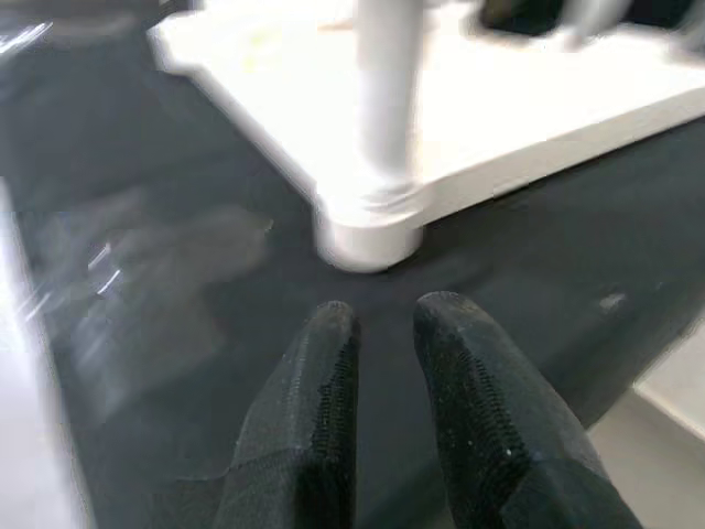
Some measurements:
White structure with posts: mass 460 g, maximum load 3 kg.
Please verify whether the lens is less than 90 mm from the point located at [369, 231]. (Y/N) N.
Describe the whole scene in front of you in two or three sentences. A white structure with a flat base and upright posts sits on a shiny black surface, and the image is somewhat blurry. Two dark, ribbed gripper fingers reach in from the bottom with a gap between them. Pale areas are visible past the black surface at the left edge and lower right.
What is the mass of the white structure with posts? 460 g
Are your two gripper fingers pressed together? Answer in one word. No
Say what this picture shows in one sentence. Two dark gripper fingers point toward a white object with a flat base and a rounded post at its corner, resting on a black surface.
